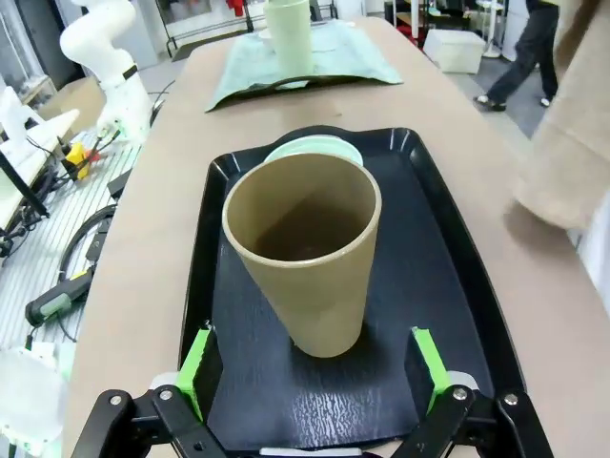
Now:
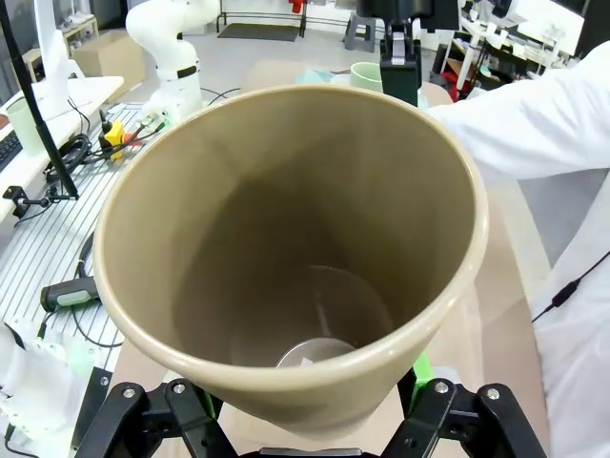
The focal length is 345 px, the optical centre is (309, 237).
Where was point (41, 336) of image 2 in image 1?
[29, 348]
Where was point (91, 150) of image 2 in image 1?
[58, 176]
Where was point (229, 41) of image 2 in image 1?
[182, 61]
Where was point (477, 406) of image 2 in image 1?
on the gripper
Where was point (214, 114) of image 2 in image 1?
moved
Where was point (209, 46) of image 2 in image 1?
[165, 72]
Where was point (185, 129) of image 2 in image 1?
moved
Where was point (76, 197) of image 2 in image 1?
[47, 216]
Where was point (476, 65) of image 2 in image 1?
[423, 9]
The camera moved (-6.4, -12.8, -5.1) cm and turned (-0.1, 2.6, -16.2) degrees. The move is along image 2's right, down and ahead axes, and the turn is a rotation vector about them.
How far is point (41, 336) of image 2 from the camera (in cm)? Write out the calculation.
Same point in image 1: (29, 348)
Lens distortion: too large to triangulate
Depth by eye ≈ 45.7 cm
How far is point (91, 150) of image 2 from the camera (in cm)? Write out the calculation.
Same point in image 1: (58, 176)
Lens distortion: too large to triangulate
Depth by eye ≈ 81.5 cm
